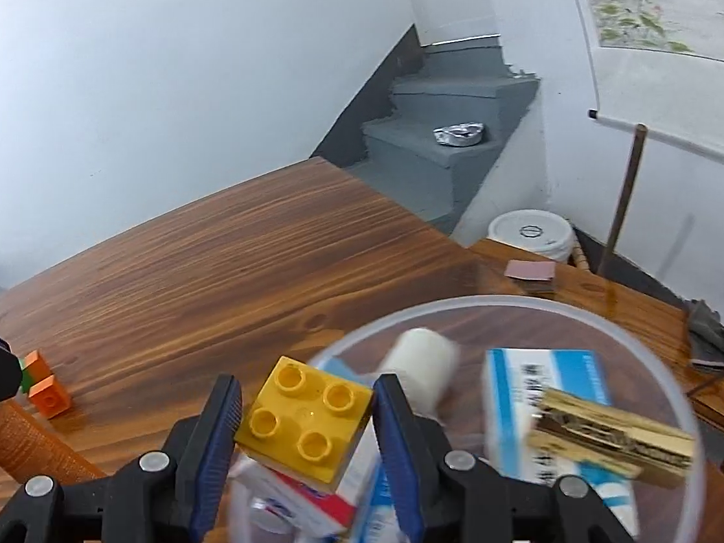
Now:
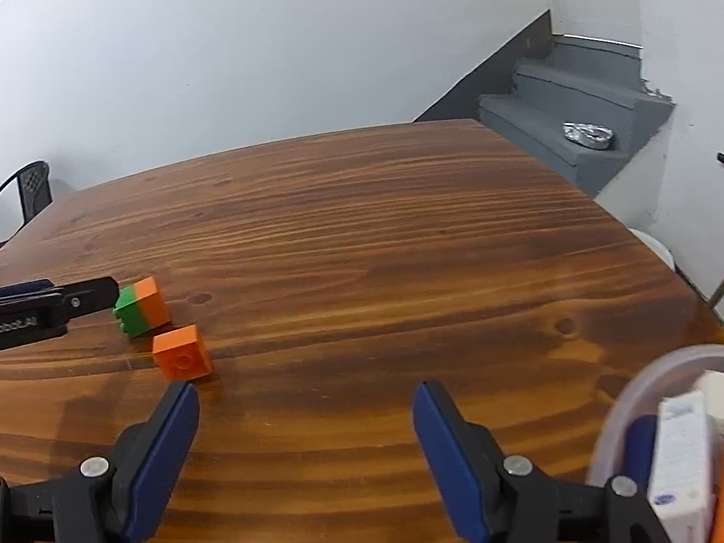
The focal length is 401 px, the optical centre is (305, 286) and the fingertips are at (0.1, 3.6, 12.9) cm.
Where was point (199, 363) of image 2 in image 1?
[61, 401]
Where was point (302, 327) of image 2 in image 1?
[129, 364]
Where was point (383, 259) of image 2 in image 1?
[198, 302]
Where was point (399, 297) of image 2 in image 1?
[197, 328]
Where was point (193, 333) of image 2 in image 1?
[51, 380]
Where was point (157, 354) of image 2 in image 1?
[32, 398]
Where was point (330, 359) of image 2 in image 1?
[139, 383]
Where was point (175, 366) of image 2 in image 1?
[45, 405]
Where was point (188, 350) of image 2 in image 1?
[50, 392]
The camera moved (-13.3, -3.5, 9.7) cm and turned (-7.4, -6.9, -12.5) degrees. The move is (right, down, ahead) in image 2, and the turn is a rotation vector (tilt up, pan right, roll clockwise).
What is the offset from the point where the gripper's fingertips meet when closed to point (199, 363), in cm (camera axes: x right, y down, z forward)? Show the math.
Same point in image 1: (61, 401)
Lens distortion: too large to triangulate
Estimated depth ≈ 26.0 cm
Right of the camera ≈ -7.1 cm
Down from the camera ≈ 5.1 cm
From the fingertips = (right, down, depth) − fingertips = (-7.1, 5.1, 26.0) − (0.1, 3.6, 12.9) = (-7.2, 1.5, 13.1) cm
Between the fingers? no
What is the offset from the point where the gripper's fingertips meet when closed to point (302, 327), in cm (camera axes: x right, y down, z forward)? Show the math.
Same point in image 1: (129, 364)
Lens distortion: too large to triangulate
Estimated depth ≈ 29.0 cm
Right of the camera = (x − centre x) × depth ÷ focal length = (302 − 305) × 29.0 ÷ 401 = -0.2 cm
Down from the camera = (y − centre y) × depth ÷ focal length = (327 − 286) × 29.0 ÷ 401 = 3.0 cm
From the fingertips = (right, down, depth) − fingertips = (-0.2, 3.0, 29.0) − (0.1, 3.6, 12.9) = (-0.3, -0.6, 16.1) cm
Between the fingers? no
